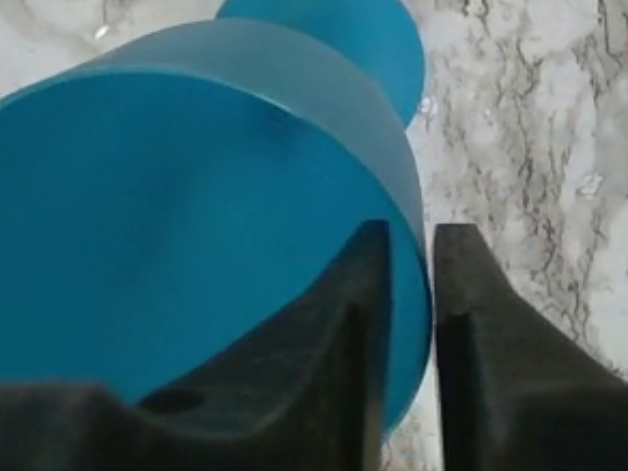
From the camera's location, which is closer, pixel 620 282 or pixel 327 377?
pixel 327 377

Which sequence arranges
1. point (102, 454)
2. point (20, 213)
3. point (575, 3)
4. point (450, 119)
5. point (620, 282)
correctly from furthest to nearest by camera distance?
point (620, 282) > point (450, 119) > point (575, 3) > point (20, 213) > point (102, 454)

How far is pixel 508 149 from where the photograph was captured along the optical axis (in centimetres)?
30.3

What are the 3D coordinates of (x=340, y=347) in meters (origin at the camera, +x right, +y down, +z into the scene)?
(0.003, 0.012, 0.094)

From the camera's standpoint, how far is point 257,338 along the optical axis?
9.6 cm

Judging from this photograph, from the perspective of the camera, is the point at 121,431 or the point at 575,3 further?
the point at 575,3

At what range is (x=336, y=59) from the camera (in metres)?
0.167

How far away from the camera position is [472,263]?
118 millimetres

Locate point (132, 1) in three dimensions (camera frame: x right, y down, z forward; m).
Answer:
(-0.060, -0.078, 0.288)

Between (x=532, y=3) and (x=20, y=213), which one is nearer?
(x=20, y=213)

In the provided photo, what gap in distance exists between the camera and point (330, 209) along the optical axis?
0.645ft

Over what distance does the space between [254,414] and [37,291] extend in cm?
10.8

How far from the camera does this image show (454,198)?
0.312 metres

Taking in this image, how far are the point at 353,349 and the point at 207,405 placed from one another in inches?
0.78

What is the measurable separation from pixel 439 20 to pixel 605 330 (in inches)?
5.62

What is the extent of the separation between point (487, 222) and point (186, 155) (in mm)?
154

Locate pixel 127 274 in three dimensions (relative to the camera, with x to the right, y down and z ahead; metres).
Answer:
(-0.038, 0.008, 0.186)

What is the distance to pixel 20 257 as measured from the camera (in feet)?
0.551

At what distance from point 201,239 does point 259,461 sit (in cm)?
15.3

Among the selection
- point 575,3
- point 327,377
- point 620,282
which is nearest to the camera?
point 327,377

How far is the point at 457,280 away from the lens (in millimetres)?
111

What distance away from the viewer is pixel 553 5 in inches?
10.98

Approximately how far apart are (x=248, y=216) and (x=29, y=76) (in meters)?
0.141
